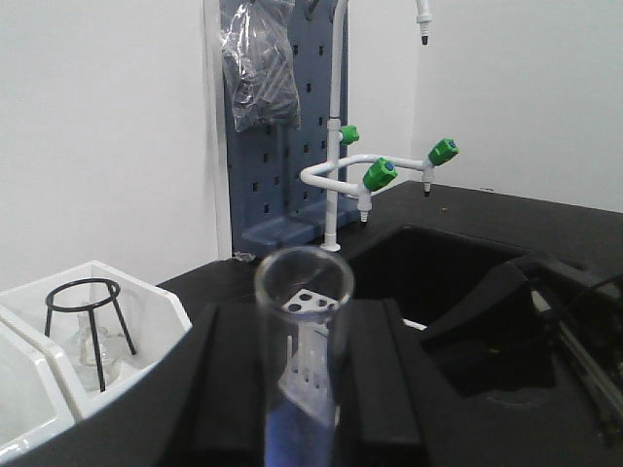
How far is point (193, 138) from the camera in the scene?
0.887 m

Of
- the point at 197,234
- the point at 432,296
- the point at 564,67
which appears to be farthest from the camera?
the point at 564,67

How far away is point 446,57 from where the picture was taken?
1.465 metres

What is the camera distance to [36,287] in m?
0.643

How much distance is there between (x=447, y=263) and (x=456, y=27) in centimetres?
73.7

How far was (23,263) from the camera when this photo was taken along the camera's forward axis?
2.271 ft

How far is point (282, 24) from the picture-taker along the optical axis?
93.9cm

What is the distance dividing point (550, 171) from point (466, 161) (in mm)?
238

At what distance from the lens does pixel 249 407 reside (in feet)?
0.262

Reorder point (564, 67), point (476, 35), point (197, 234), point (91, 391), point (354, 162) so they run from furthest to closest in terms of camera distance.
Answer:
point (476, 35), point (564, 67), point (354, 162), point (197, 234), point (91, 391)

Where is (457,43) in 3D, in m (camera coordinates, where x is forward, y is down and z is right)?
(1.435, -0.506, 0.465)

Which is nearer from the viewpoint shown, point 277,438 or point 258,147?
point 277,438

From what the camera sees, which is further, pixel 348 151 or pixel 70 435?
pixel 348 151

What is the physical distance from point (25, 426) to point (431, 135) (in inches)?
53.69

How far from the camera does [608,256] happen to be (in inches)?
39.80

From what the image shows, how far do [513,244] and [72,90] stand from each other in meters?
0.912

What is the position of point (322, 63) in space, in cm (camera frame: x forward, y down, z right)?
(109.5, -34.1, 5.1)

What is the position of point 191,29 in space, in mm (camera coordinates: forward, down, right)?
(839, -320, -190)

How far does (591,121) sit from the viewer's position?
1276mm

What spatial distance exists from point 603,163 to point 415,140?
53.7 centimetres

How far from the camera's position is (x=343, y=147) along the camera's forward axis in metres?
1.179

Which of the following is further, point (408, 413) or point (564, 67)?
point (564, 67)

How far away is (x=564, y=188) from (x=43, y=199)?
50.85 inches
